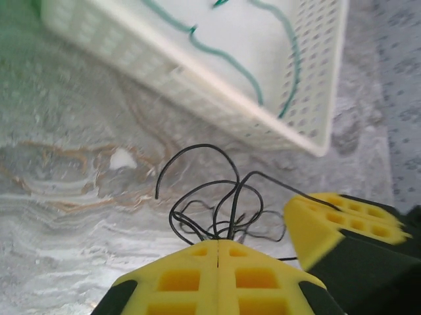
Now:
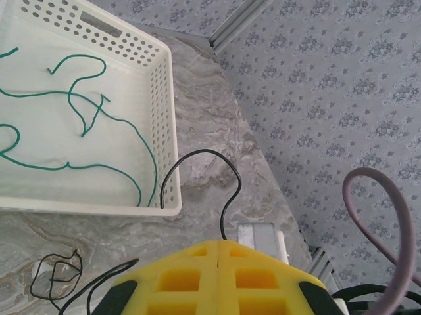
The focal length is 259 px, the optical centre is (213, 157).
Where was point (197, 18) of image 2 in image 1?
out of view
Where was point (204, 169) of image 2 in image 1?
hidden
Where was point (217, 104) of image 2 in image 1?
[359, 48]
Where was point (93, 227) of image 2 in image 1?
[195, 134]
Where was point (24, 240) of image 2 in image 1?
[111, 111]
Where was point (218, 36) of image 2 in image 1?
out of view
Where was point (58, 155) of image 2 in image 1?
[180, 18]
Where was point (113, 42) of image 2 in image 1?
out of view
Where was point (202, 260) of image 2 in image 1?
on the gripper
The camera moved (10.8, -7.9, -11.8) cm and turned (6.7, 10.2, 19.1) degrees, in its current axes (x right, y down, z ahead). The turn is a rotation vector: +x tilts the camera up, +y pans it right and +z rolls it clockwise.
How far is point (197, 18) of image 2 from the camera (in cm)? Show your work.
Match in image 1: out of view, so can't triangulate
Depth by eye ≈ 71.4 cm
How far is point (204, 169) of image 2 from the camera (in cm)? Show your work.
Match in image 1: hidden, so can't triangulate
Depth by eye ≈ 56.2 cm
